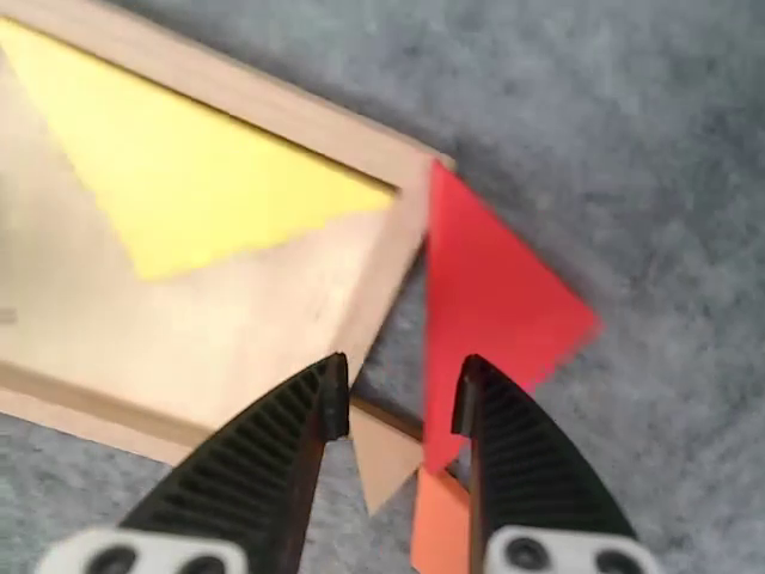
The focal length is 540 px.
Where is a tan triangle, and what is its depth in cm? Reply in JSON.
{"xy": [389, 455], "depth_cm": 17.5}
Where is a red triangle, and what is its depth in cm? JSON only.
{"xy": [497, 305], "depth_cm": 15.6}
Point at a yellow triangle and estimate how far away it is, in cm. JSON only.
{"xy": [195, 185], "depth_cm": 14.3}
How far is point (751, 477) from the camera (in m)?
0.19
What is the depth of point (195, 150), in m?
0.14
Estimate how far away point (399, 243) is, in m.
0.15
